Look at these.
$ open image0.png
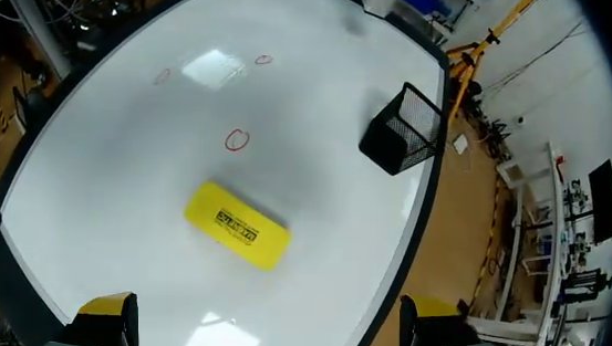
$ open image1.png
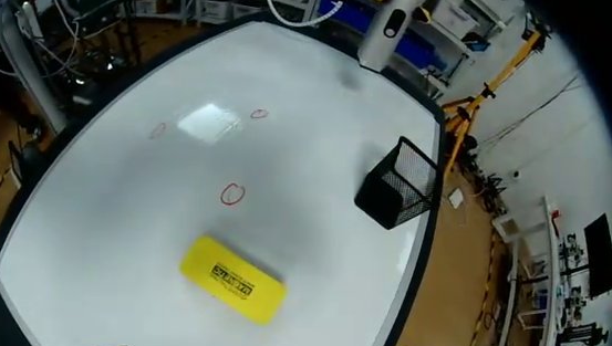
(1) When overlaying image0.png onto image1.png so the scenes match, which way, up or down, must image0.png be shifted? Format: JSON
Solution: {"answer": "down"}
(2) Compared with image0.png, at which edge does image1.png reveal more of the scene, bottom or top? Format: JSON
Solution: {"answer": "top"}
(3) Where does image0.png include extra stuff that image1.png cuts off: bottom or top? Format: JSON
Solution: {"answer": "bottom"}
